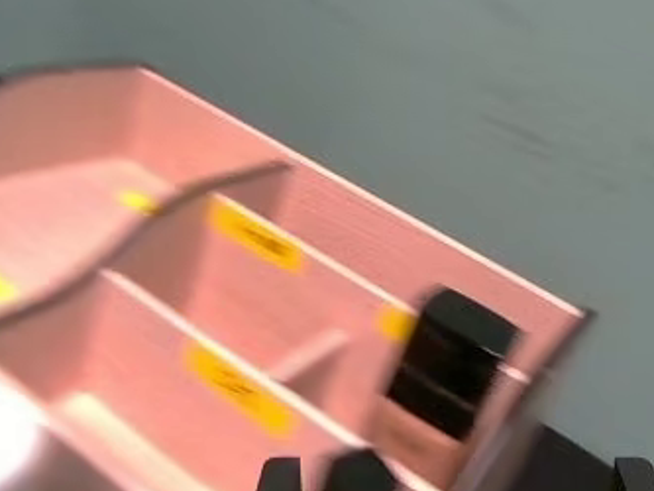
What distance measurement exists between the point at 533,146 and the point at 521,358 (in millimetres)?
164

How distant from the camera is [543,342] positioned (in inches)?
13.09

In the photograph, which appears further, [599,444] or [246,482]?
[599,444]

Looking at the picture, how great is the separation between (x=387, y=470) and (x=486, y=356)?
0.054m

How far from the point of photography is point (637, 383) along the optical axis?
0.449m

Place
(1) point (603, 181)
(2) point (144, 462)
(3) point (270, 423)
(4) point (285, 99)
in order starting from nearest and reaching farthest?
(3) point (270, 423), (2) point (144, 462), (1) point (603, 181), (4) point (285, 99)

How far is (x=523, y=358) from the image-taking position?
33.3 centimetres

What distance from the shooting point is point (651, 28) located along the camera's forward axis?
396mm

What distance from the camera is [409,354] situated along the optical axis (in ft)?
0.906

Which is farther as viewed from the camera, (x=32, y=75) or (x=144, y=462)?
(x=32, y=75)

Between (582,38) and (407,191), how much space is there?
0.150m

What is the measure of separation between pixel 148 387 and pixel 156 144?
0.169 metres

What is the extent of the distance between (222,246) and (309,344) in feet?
0.196

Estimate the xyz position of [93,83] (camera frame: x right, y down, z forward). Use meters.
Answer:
(-0.118, -0.083, 0.411)

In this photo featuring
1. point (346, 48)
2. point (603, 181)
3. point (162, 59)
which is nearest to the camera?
point (603, 181)

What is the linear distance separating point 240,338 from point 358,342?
6.6 centimetres

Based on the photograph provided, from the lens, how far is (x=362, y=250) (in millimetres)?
378

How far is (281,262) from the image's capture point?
0.339 meters

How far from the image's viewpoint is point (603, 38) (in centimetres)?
41.1

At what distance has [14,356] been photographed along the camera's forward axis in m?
0.296

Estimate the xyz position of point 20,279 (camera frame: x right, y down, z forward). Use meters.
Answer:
(-0.124, 0.014, 0.332)

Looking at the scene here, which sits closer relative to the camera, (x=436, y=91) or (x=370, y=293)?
(x=370, y=293)

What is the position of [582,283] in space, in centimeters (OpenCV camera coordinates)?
(15.4, 2.3, 45.4)
